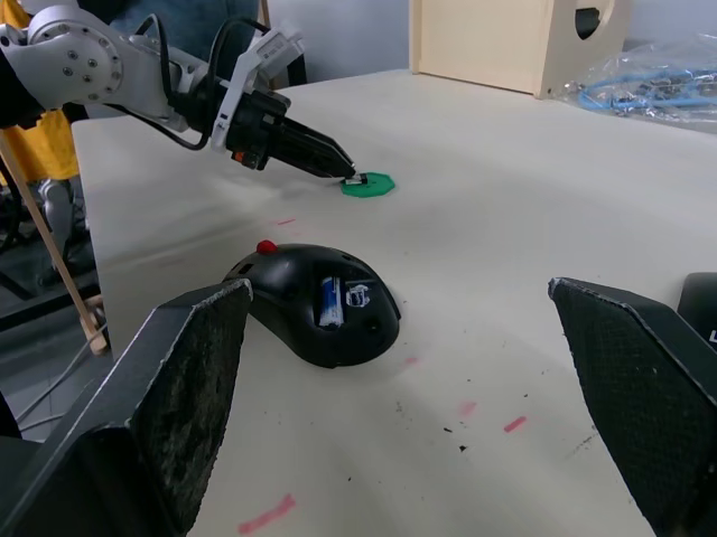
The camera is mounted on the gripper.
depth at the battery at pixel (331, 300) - 219 millimetres
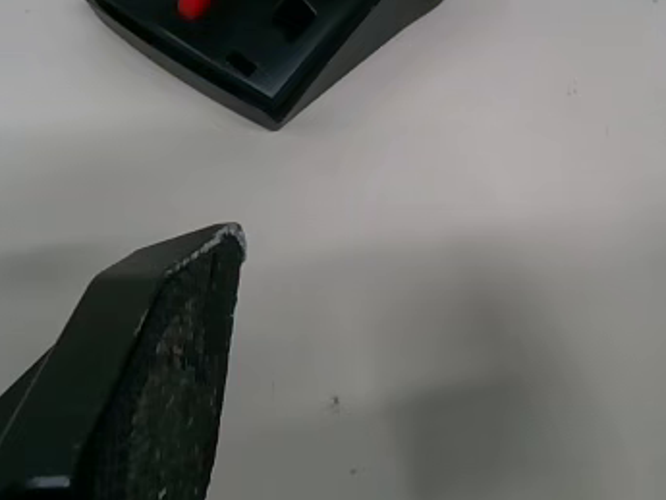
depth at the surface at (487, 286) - 153 millimetres
